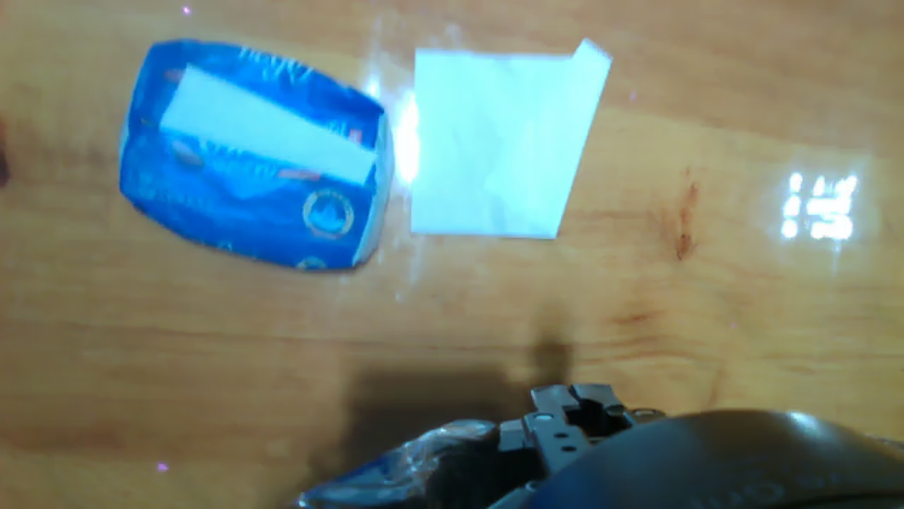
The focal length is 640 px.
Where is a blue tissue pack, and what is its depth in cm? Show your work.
Location: (256, 140)
Endpoints: (126, 119), (388, 190)
Size in the image = √((388 - 126)² + (190 - 119)²) = 271 px
Real size ≈ 14.9 cm
Depth = focal length · real size / size in the image = 640 · 14.9 / 271 = 35.2 cm
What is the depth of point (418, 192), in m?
0.419
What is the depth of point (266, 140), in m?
0.368
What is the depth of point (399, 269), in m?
0.420
